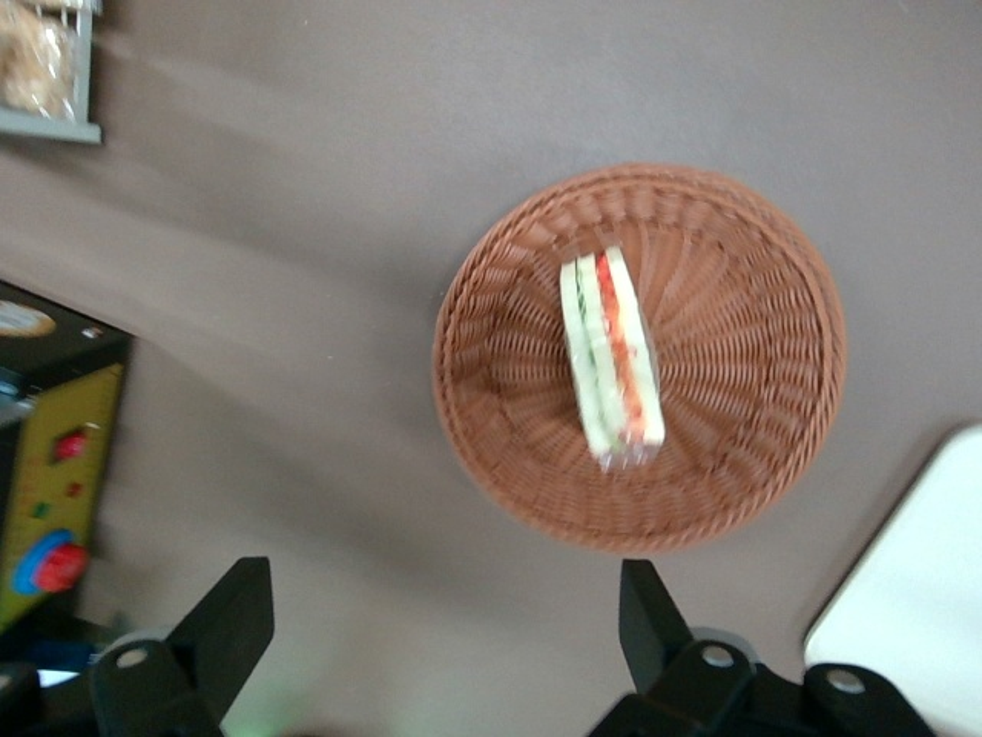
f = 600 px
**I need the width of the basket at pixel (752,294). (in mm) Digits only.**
291

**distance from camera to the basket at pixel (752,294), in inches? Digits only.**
17.5

